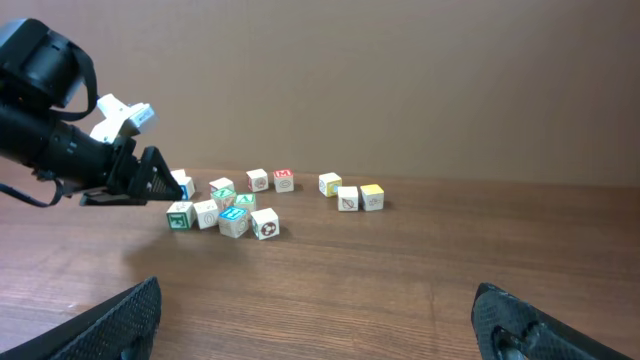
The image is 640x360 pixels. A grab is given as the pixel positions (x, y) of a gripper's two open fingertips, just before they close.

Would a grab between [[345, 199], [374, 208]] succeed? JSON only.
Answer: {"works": false, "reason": "finger_hits_object"}

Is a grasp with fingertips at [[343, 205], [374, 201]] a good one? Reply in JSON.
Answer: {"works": false, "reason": "too_narrow"}

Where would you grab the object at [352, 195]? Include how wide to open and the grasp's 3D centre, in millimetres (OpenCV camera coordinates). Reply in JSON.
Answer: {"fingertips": [[332, 203], [385, 200]], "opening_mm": 87, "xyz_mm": [68, 36, 522]}

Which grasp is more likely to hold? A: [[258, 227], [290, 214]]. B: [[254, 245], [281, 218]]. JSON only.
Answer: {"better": "B", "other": "finger_hits_object"}

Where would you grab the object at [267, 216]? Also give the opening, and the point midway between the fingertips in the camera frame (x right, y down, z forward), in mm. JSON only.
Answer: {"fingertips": [[248, 237], [284, 224]], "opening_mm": 55, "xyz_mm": [-70, 72, 453]}

